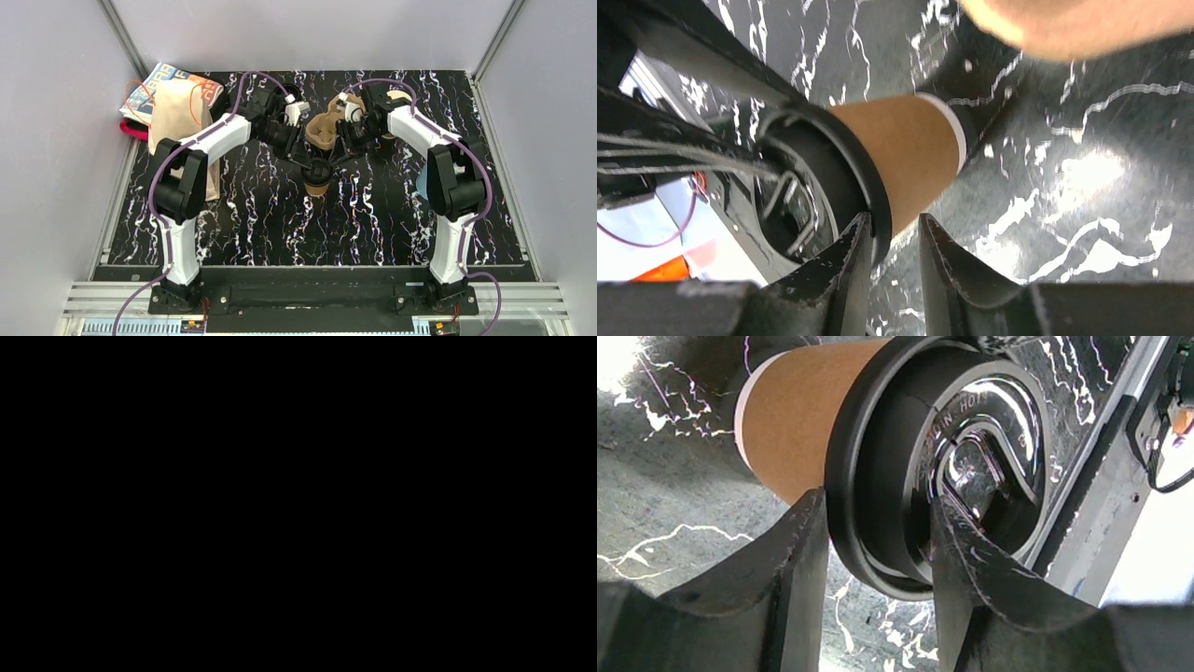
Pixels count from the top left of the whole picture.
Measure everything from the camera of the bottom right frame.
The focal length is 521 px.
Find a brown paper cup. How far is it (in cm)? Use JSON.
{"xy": [809, 410], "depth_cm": 16.0}
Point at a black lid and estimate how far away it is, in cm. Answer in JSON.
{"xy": [920, 447], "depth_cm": 13.5}
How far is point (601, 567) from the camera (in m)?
0.187
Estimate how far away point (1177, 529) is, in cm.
62.2
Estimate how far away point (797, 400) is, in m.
0.168
